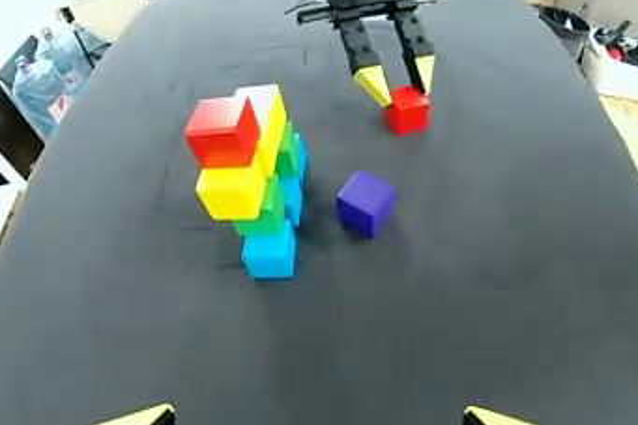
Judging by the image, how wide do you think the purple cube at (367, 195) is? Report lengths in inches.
about 1.4 inches
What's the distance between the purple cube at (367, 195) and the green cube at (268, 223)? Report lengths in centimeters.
about 7.2 centimeters
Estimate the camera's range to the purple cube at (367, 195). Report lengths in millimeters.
about 269 millimeters
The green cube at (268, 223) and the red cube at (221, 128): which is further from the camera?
the green cube
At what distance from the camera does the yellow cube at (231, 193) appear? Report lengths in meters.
about 0.212 meters
